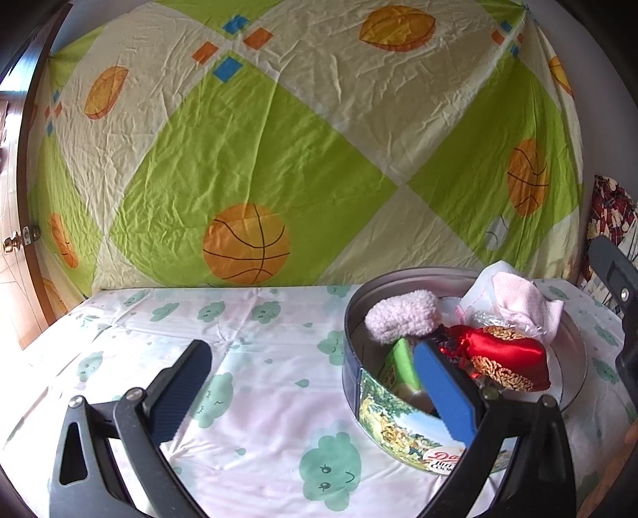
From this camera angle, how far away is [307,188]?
33.8 centimetres

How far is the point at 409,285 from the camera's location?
315 millimetres

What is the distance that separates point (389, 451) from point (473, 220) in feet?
1.318

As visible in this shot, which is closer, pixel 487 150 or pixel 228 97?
pixel 228 97

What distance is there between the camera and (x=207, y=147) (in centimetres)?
31.0

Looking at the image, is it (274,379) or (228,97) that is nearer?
(274,379)

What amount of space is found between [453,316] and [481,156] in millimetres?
290

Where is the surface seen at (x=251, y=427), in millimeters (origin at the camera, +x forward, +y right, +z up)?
(173, -52, -132)

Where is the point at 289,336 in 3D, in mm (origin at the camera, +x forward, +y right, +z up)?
(302, -28, -82)

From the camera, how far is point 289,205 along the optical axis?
0.349 meters

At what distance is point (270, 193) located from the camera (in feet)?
1.114

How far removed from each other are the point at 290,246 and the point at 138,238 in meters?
0.293

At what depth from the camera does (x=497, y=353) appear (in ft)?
0.419

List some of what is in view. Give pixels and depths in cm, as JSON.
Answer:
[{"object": "table", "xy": [255, 359], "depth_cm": 26.0}, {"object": "round tin", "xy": [403, 422], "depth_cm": 11.9}]

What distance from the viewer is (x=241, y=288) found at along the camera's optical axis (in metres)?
0.430

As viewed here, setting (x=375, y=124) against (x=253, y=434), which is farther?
(x=375, y=124)

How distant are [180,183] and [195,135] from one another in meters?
0.082

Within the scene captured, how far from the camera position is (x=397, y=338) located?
192 millimetres
